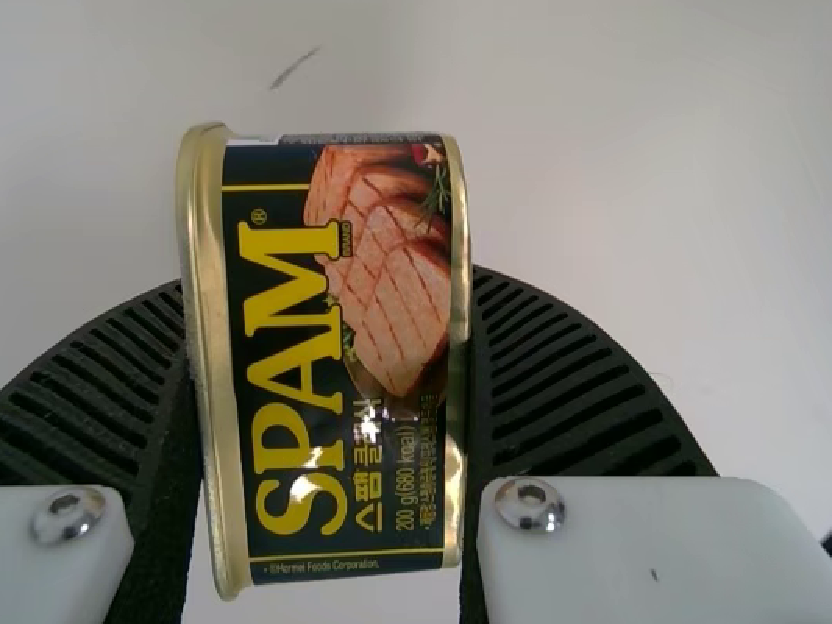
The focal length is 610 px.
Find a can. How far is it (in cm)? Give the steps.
Location: (328, 272)
Edges: (316, 135), (349, 575)
Span in pixels = √((349 − 316)² + (575 − 135)²) = 441 px
Physical span ≈ 7.9 cm
Depth = focal length × physical span / span in pixels = 610 × 7.9 / 441 = 10.9 cm
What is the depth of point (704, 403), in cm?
23.9
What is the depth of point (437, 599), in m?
0.251
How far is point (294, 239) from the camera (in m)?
0.099
